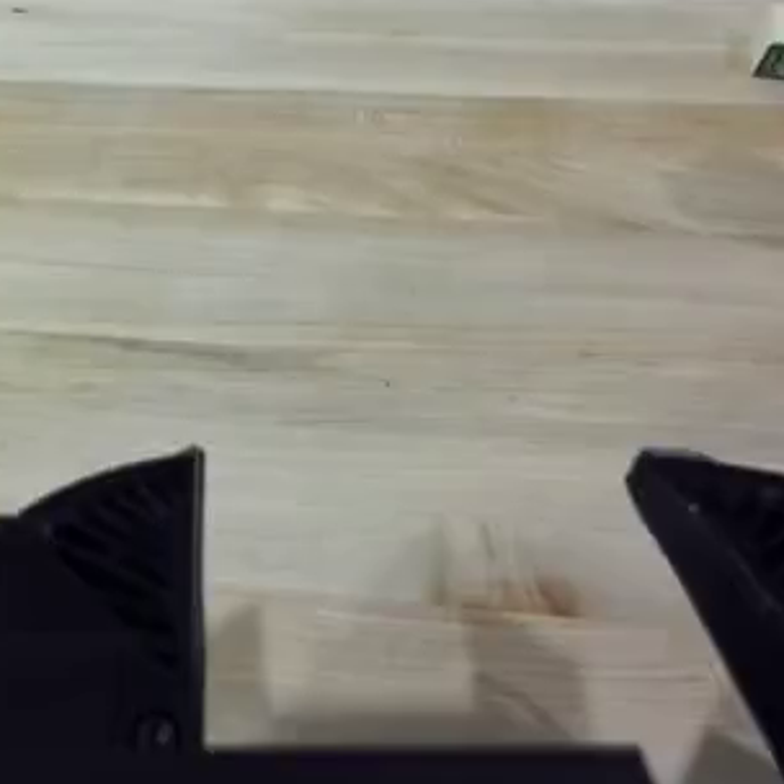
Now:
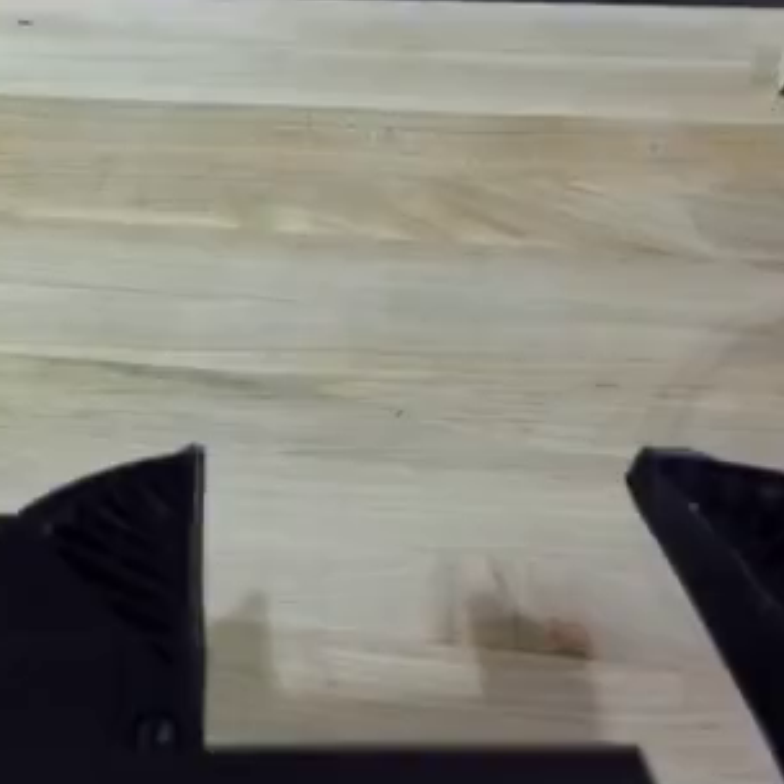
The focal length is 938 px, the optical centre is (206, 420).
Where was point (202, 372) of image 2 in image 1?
[196, 346]
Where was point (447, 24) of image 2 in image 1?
[432, 9]
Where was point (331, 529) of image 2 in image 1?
[323, 496]
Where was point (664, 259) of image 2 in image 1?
[643, 233]
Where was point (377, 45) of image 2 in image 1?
[364, 30]
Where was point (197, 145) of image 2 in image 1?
[189, 128]
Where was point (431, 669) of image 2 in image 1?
[420, 628]
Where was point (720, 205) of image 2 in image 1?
[698, 181]
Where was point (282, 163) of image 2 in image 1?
[272, 144]
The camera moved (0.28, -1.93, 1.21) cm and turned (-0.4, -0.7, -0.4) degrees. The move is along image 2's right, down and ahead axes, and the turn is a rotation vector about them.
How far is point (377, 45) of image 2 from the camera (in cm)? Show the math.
In image 1: (364, 30)
Lens distortion: small
Corrected for the turn = (364, 30) rotated by (0.4, 0.7, 0.4) degrees = (379, 23)
Parallax in y = 23 - 45 = -22 px
Pixels from centre = 23 - 420 = -397 px
Depth = (focal length * move down - pixels from centre * move ahead) / parallax = (938 * (-1.93) - (-397) * 1.21) / (-22) = (-1810.34 - (-480.37)) / (-22) = -1329.97 / (-22) = 60.5 cm
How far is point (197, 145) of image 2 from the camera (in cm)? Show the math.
In image 1: (189, 128)
Lens distortion: small
Corrected for the turn = (189, 128) rotated by (0.4, 0.7, 0.4) degrees = (203, 121)
Parallax in y = 121 - 145 = -24 px
Pixels from centre = 121 - 420 = -299 px
Depth = (focal length * move down - pixels from centre * move ahead) / parallax = (938 * (-1.93) - (-299) * 1.21) / (-24) = (-1810.34 - (-361.79)) / (-24) = -1448.55 / (-24) = 60.4 cm
